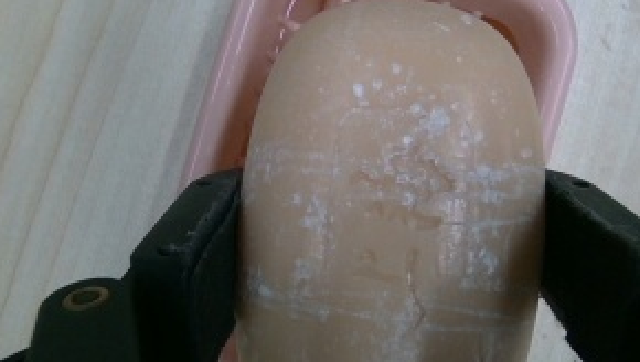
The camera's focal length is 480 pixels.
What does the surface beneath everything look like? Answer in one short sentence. It is a pale surface with a light wood grain.
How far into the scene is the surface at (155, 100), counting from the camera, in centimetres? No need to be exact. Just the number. 15
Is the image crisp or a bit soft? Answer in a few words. A bit soft and grainy
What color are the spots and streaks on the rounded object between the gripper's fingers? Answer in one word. White
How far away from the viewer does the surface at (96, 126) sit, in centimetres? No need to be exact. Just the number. 15
